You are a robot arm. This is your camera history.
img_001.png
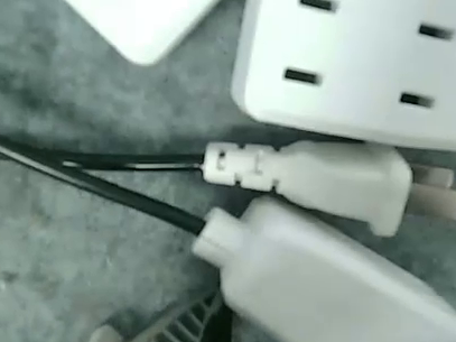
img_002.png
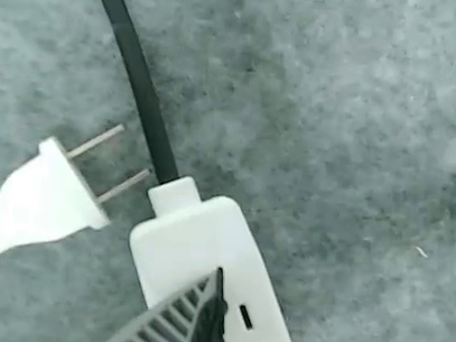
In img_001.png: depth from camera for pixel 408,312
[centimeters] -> 9.0
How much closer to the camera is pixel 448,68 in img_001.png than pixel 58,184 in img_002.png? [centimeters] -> 3.7
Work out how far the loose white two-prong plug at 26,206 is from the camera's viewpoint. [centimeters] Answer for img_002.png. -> 12.5
